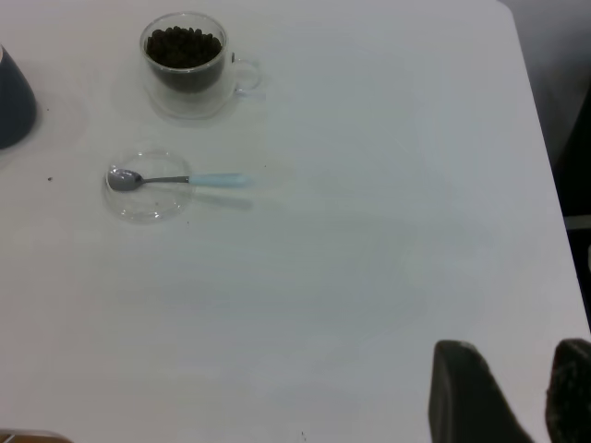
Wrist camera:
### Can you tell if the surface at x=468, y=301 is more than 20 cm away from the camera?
Yes.

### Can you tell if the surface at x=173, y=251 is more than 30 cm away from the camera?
Yes.

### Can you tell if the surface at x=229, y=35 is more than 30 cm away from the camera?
Yes.

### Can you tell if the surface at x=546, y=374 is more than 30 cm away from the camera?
Yes.

